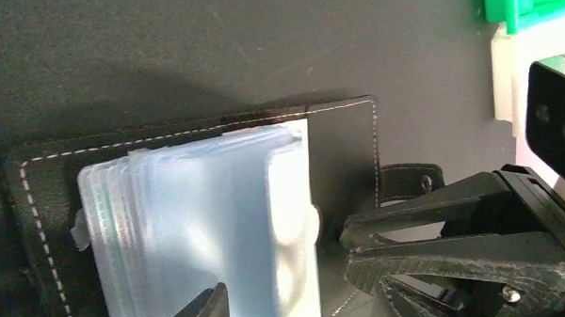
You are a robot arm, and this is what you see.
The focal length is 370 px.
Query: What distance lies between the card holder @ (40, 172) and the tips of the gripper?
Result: 7 cm.
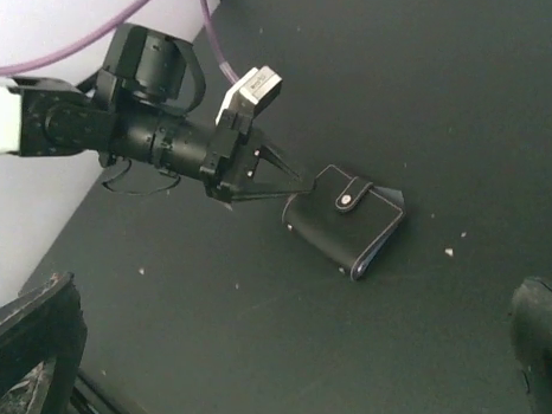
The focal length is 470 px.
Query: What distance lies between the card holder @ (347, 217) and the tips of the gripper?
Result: 33 cm.
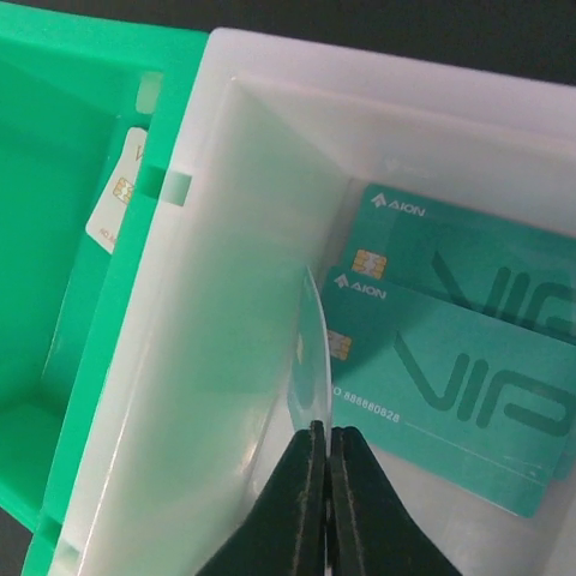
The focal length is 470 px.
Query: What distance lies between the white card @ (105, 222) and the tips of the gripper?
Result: 16 cm.
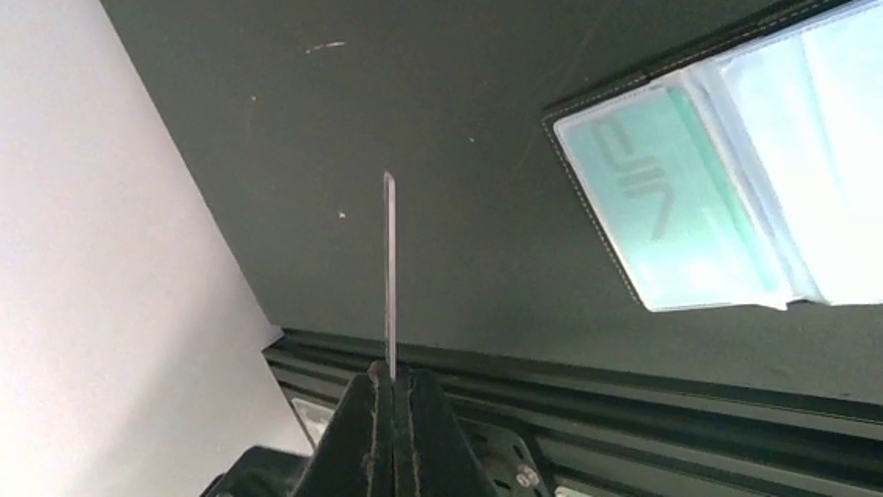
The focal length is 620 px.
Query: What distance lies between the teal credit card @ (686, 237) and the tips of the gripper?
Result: 19 cm.
